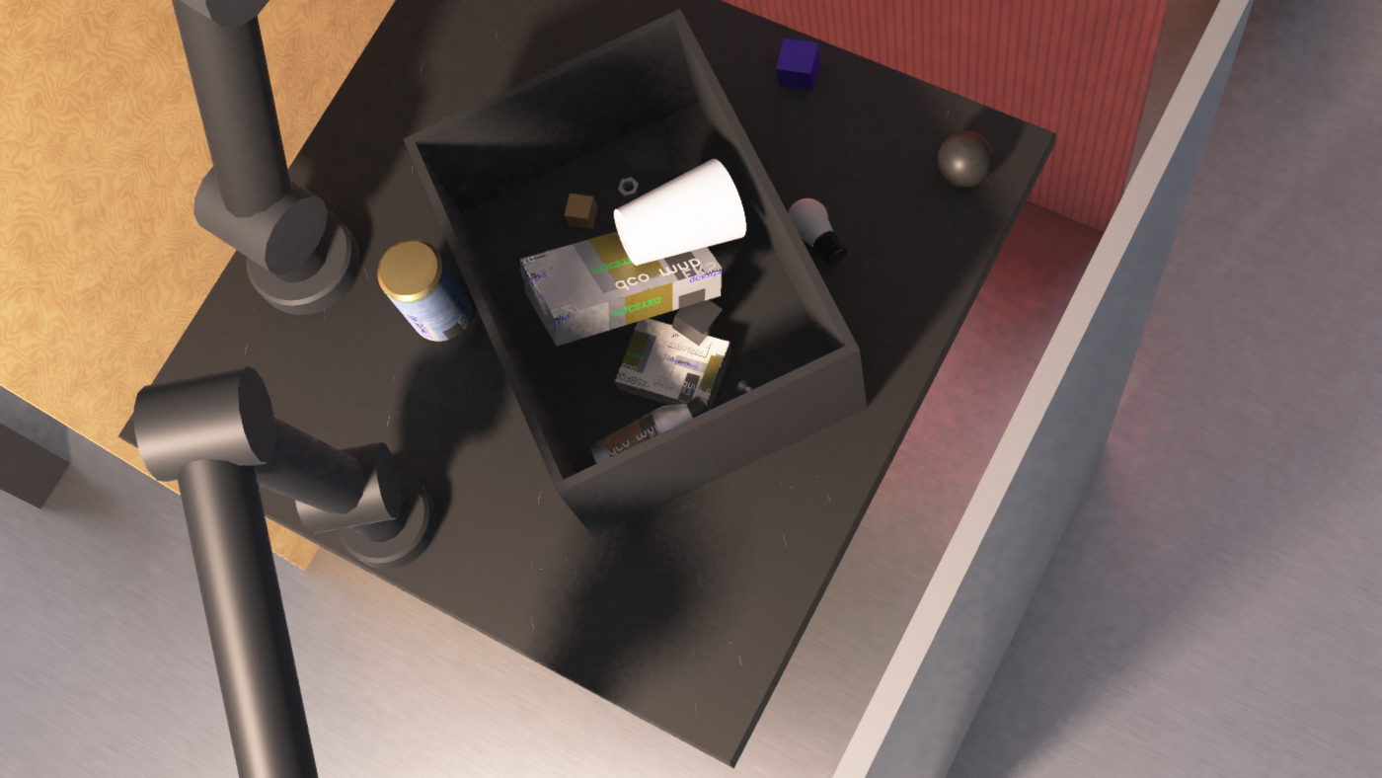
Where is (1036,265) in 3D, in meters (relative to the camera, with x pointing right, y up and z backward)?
(0.554, 0.198, -2.668)

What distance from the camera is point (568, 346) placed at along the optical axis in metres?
1.719

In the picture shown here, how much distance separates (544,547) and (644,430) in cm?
15.8

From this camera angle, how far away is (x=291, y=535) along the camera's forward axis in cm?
257.8

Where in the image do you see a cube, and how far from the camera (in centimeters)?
(798, 64), 174.8 centimeters

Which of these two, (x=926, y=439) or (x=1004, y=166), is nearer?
(x=1004, y=166)

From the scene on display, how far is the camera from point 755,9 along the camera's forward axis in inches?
101.33

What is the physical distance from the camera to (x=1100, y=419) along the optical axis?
2.053 m

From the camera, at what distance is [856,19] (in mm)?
2442

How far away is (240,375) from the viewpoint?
1215 mm

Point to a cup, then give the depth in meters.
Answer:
(682, 215), 1.584 meters

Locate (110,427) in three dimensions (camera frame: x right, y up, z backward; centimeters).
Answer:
(-70.4, -4.7, -202.1)

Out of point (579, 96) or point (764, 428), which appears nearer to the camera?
point (764, 428)

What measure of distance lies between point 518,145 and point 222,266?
0.565 metres

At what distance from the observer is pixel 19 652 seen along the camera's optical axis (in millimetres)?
2696

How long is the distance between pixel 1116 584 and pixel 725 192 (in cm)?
118.6

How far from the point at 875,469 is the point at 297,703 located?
63.4 cm

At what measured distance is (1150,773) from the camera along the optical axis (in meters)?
2.397
